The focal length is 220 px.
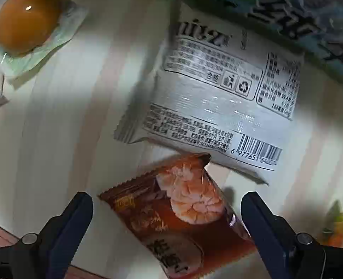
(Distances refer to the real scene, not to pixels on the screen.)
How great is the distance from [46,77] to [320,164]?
0.21 meters

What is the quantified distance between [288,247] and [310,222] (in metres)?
0.11

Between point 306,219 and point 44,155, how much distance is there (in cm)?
20.7

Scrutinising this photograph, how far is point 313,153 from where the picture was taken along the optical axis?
14.0cm

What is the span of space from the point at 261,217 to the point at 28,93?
0.16 meters

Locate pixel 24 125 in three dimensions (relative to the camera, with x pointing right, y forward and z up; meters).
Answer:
(-0.103, 0.128, 0.009)

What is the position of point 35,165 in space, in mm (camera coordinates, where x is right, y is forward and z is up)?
(-95, 131, -19)

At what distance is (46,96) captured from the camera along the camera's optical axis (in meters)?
0.13

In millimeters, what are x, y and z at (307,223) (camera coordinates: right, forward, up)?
(114, 147, -71)

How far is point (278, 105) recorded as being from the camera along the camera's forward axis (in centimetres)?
12.4

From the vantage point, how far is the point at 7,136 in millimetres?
127

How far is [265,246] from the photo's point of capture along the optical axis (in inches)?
3.26

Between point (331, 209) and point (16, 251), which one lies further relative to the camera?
point (331, 209)

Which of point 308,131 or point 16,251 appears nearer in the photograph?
point 16,251

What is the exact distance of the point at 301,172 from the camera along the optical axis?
141 millimetres

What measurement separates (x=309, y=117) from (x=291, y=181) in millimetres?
49

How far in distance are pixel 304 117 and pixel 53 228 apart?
165 mm

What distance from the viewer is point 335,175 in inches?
5.72

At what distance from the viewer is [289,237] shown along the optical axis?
0.07m

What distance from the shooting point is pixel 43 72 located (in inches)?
4.90
